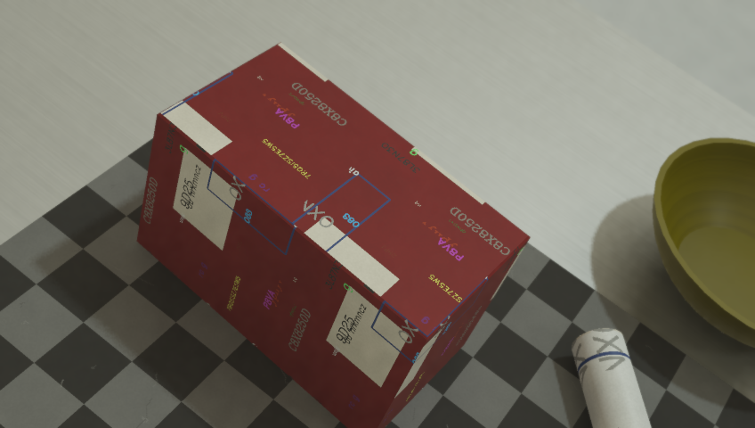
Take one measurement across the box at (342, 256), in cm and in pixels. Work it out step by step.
Physical size ~ 14.1 cm
Opposite edges: (159, 113), (460, 348)
Apparent size = sqrt((460 - 159)**2 + (348 - 113)**2) = 382 px
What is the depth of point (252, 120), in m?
0.356
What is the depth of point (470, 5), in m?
0.556
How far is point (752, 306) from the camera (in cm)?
46.4
